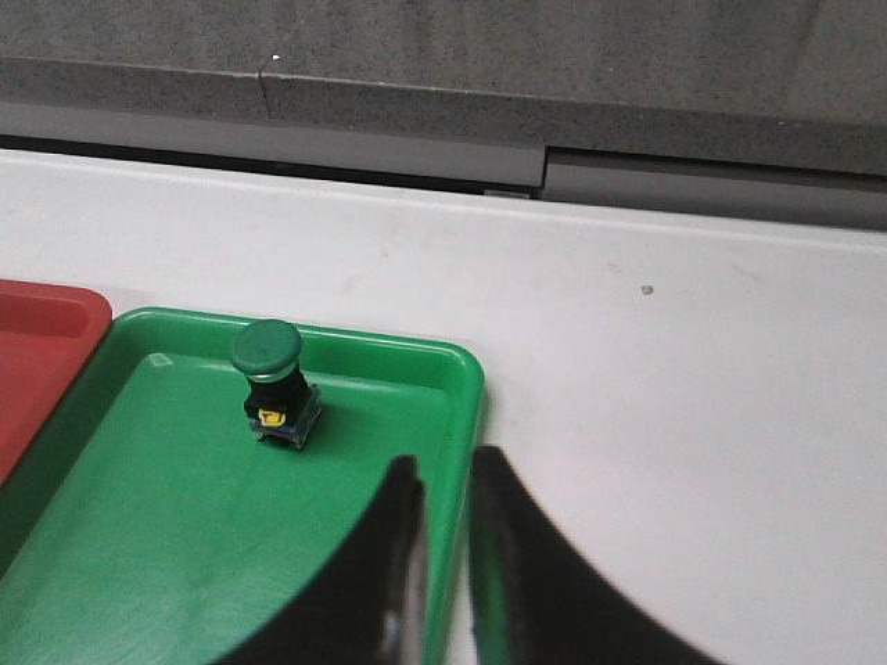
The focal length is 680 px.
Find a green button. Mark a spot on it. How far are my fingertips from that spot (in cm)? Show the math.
Where the fingertips would meet: at (456, 503), depth ≈ 11.7 cm
Green button: at (275, 387), depth ≈ 37.2 cm
Forward = object depth - fingertip depth = 37.2 - 11.7 = 25.5 cm
Right of the fingertips ≈ -9.2 cm
Down from the fingertips ≈ 0.7 cm
Total distance = √(forward² + right² + down²) = √(25.5² + (-9.2)² + 0.7²) = 27.1 cm
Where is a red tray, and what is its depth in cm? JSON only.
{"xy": [35, 360], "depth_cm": 46.2}
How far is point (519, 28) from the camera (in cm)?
57.2
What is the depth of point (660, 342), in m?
0.463
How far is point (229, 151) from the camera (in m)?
0.607
